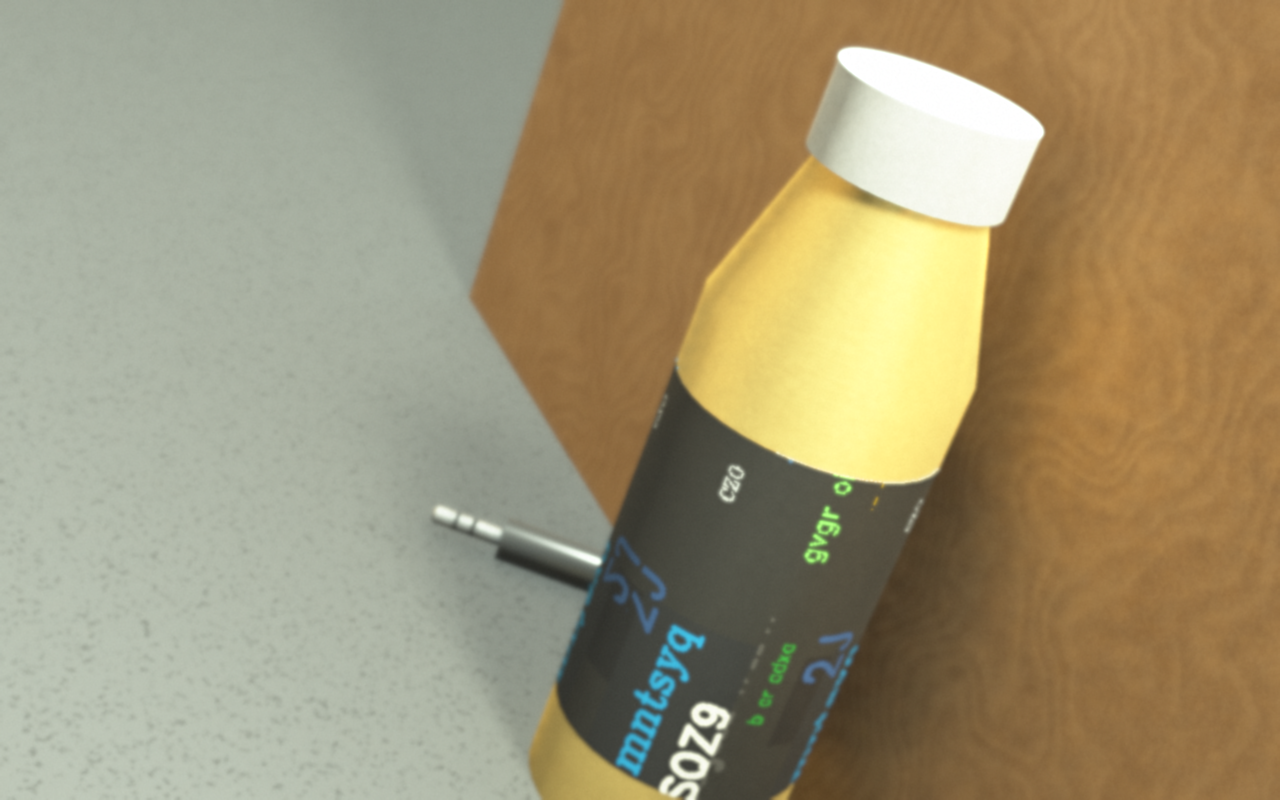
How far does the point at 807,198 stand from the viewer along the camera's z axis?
0.817ft

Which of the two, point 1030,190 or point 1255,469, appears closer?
point 1255,469

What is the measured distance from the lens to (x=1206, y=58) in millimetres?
240

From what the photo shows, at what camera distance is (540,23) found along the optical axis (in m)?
0.74

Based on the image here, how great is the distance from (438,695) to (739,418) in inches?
3.32

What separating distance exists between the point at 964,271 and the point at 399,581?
0.430 feet

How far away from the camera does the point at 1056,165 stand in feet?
0.87

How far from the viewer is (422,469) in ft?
1.21

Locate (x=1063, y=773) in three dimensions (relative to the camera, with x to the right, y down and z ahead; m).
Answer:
(0.059, 0.052, 0.249)

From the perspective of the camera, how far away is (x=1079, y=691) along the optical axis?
248 mm

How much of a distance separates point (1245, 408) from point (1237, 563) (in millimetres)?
20

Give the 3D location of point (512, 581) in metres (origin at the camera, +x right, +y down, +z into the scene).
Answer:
(-0.024, 0.035, 0.343)

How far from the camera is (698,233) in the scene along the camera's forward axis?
35.6 centimetres

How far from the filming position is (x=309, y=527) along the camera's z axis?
13.22 inches

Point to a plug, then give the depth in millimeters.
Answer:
(529, 548), 343 millimeters

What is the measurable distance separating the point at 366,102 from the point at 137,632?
30.9 centimetres

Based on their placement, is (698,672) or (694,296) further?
(694,296)
